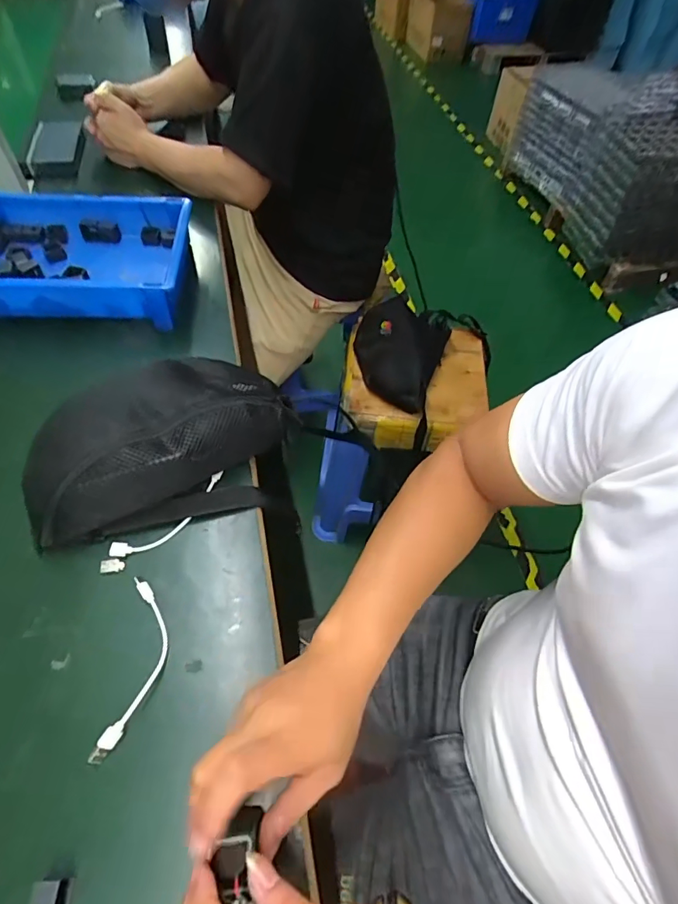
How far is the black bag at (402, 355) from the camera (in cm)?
94.7
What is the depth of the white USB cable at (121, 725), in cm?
39.3
